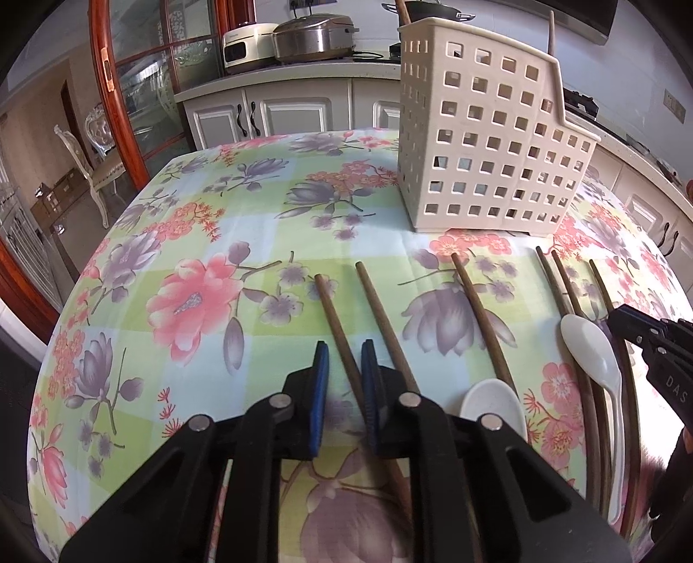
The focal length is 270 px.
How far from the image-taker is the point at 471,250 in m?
0.180

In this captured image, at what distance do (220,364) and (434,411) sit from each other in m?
0.113

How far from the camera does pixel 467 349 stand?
0.433 feet

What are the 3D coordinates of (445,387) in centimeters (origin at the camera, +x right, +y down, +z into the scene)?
(5.0, 5.1, 12.0)

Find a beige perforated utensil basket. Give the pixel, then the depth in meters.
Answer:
(484,129), 0.124 meters

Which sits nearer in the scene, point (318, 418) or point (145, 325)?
point (318, 418)

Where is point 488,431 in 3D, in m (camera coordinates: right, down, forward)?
(0.039, 0.040, 0.058)

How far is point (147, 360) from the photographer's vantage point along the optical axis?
130mm

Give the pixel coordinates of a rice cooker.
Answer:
[315,37]

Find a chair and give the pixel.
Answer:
(76, 148)

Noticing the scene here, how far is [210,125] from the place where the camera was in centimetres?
82.1

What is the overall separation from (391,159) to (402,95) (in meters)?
0.113

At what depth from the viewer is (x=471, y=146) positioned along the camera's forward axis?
0.440 ft

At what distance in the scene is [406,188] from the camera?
0.198 metres

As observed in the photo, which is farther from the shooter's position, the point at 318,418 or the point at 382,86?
the point at 382,86

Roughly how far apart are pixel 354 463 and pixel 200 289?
144 millimetres

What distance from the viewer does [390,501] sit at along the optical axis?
0.086 m

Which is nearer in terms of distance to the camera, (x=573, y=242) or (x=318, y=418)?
(x=318, y=418)

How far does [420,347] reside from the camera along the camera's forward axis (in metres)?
0.135

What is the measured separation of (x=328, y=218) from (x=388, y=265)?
0.068m

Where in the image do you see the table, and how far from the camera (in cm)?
(208, 242), 19.7 cm
